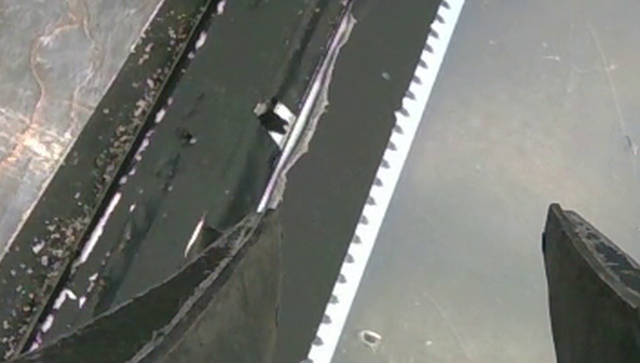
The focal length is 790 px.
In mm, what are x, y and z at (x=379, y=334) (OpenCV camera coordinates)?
(32, 77, 402)

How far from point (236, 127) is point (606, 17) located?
12.08 inches

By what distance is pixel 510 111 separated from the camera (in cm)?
47.3

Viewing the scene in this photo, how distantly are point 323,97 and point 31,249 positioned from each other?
15.2cm

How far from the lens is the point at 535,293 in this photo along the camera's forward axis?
1.525 ft

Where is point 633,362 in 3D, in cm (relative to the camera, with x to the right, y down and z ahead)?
(3.4, 2.0, 8.4)

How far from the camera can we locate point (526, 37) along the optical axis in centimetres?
48.9

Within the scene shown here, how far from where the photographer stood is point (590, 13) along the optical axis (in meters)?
0.53

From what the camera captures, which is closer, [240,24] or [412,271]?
[240,24]

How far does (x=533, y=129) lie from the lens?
0.48m

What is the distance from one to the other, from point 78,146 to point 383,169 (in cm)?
15.3

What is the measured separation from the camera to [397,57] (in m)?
0.43

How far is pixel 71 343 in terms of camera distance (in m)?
0.09

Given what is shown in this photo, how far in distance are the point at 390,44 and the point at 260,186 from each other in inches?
4.44

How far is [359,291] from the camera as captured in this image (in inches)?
15.71

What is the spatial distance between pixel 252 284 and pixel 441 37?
352mm

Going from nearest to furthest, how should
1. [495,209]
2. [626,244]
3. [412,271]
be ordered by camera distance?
[412,271]
[495,209]
[626,244]

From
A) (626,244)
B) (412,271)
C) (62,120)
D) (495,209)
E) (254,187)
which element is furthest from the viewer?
(626,244)

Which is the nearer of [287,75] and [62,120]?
[62,120]

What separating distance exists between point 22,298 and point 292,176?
128 mm

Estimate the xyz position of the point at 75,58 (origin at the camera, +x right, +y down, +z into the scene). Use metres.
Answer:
(-0.100, -0.052, 0.340)

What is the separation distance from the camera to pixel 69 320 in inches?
12.90

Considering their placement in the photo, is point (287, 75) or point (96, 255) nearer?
point (96, 255)
